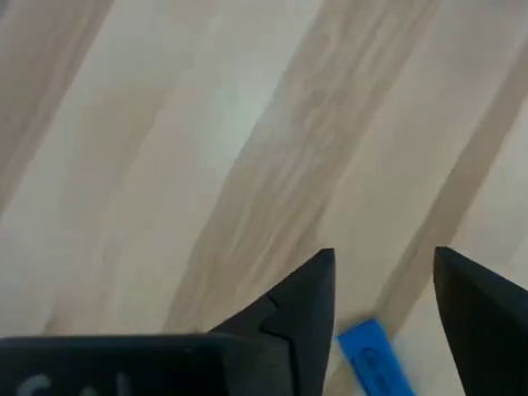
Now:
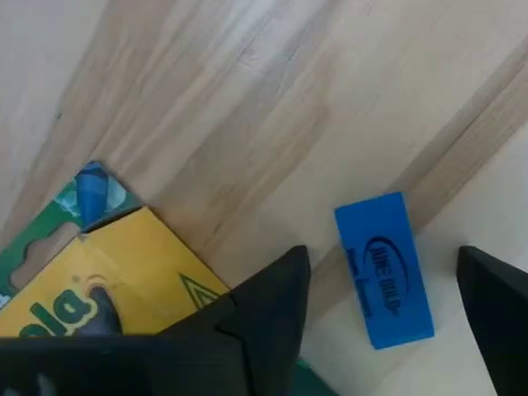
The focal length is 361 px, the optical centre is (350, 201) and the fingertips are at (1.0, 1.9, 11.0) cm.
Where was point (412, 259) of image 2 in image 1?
[391, 360]
